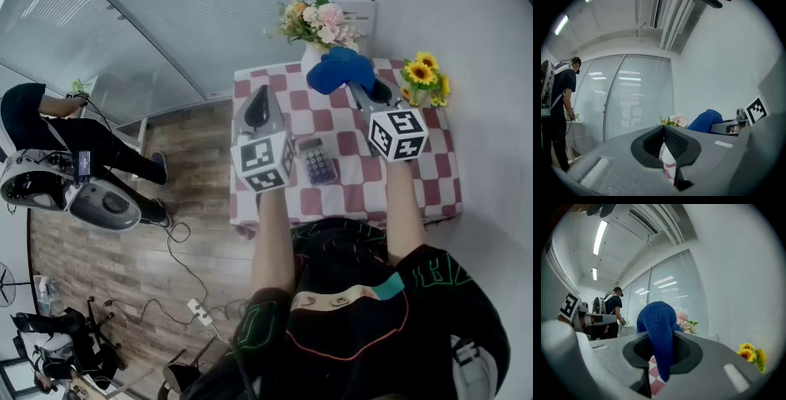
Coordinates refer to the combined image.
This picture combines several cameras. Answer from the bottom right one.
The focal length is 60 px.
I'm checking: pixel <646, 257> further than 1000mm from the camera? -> Yes.
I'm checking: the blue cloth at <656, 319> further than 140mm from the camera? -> No.
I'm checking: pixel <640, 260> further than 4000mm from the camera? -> No.
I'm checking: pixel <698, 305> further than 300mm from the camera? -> Yes.
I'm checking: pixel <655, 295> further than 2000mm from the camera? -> No.
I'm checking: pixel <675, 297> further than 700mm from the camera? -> Yes.
